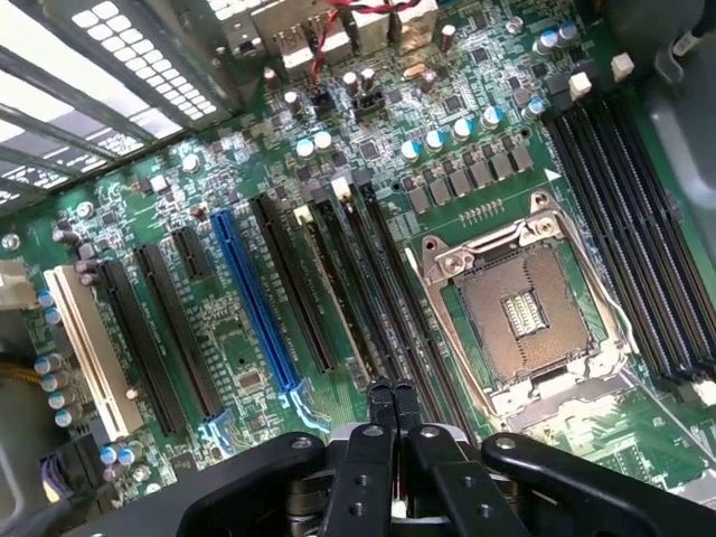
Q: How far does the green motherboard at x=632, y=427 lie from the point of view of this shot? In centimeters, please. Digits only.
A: 20.8
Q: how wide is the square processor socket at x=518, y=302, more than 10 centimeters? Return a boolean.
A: false
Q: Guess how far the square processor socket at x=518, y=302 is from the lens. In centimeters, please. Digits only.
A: 21.0
